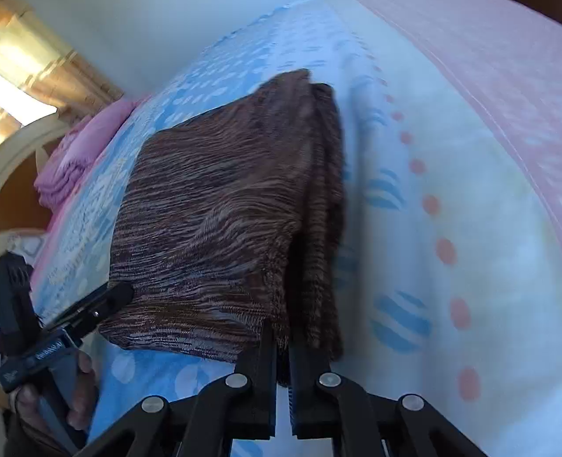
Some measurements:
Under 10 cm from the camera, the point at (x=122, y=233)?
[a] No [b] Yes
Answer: [a] No
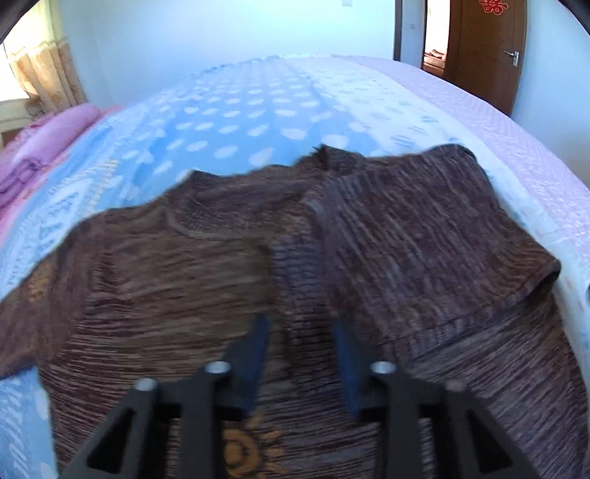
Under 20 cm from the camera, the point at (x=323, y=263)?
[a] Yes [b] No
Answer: [a] Yes
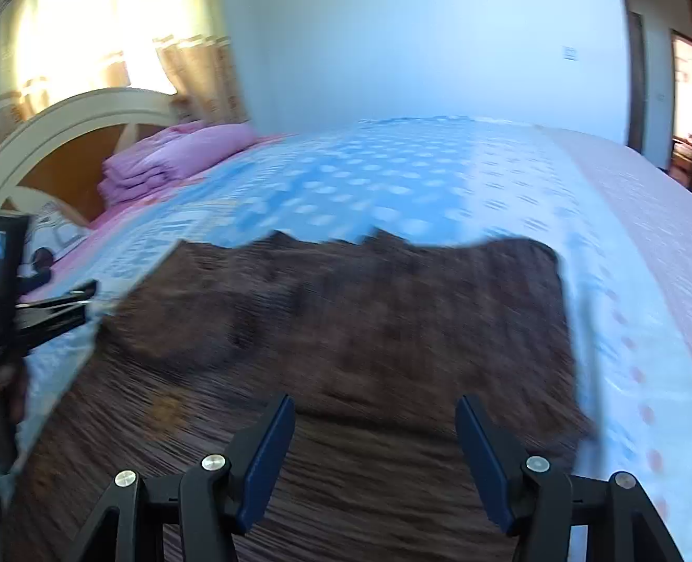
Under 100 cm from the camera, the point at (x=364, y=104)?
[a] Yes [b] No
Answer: [b] No
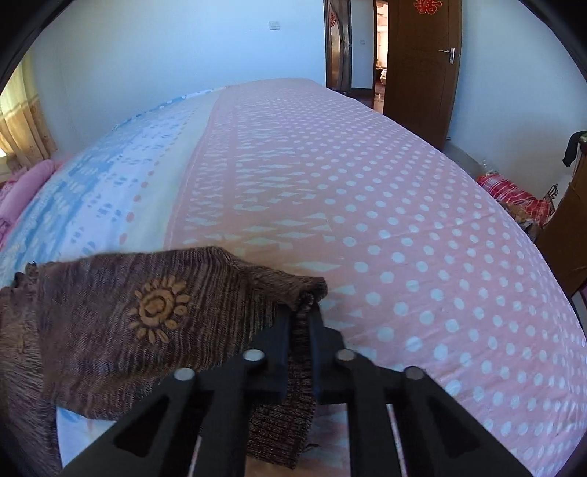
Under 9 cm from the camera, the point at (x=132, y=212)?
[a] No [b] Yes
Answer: [a] No
